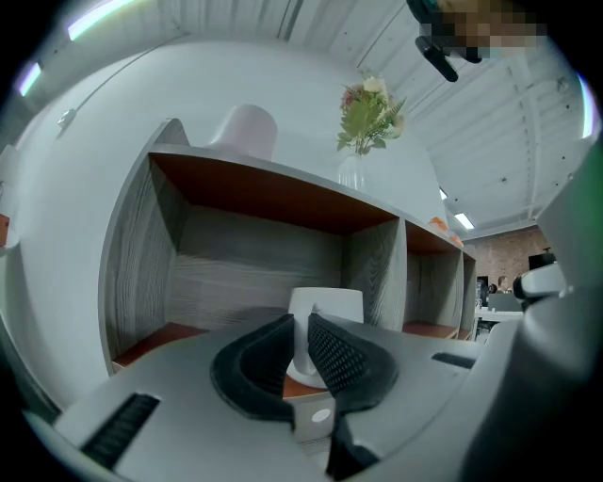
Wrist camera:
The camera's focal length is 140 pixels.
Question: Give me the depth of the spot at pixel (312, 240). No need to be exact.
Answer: roughly 267 mm

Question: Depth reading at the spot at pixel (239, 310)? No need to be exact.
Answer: roughly 203 mm

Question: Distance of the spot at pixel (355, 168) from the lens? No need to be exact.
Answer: roughly 214 mm

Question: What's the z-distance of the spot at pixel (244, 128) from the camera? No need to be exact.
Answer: roughly 127 mm

